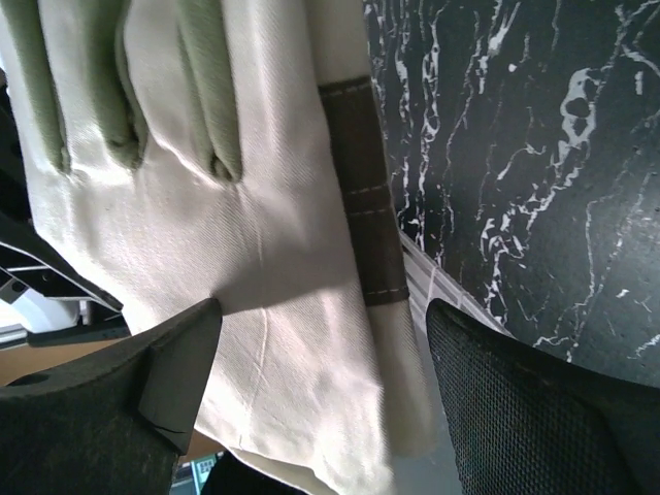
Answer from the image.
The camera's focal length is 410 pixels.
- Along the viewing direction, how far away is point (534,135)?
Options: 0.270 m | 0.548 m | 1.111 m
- 0.270 m
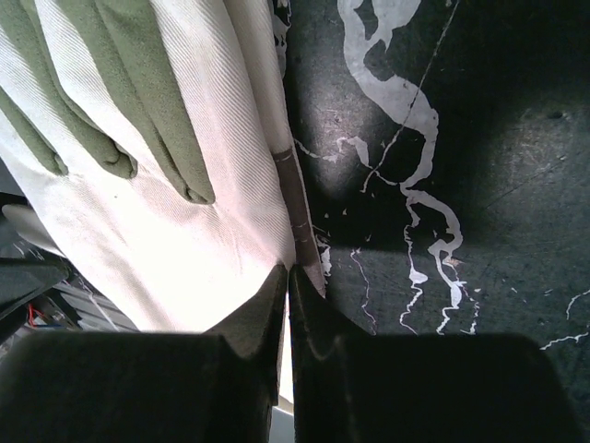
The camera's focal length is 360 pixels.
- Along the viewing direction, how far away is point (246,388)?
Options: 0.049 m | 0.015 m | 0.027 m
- 0.049 m
